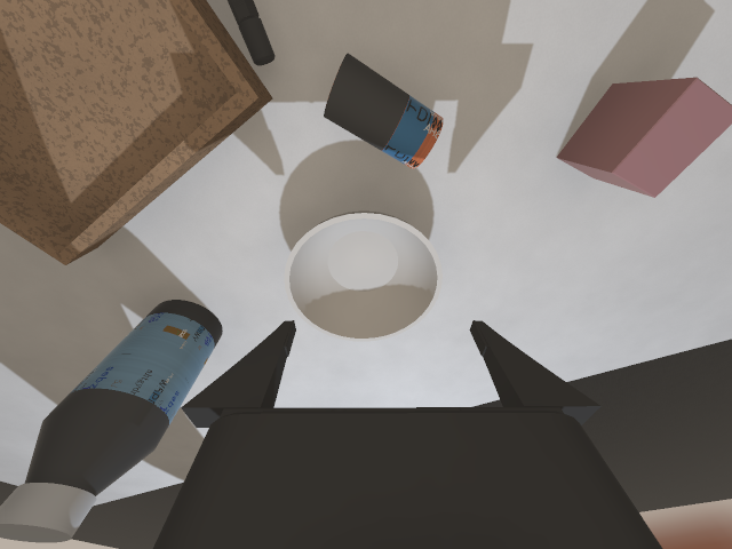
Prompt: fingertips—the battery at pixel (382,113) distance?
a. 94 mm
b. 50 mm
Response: a.

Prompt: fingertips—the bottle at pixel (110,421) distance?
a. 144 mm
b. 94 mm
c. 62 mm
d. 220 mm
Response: a.

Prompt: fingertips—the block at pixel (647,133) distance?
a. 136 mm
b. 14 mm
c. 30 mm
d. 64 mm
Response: a.

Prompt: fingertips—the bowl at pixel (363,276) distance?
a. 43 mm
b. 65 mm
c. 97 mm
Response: b.

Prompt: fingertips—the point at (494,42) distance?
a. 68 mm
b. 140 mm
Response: b.

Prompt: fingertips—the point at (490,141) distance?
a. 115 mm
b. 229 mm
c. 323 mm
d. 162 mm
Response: a.

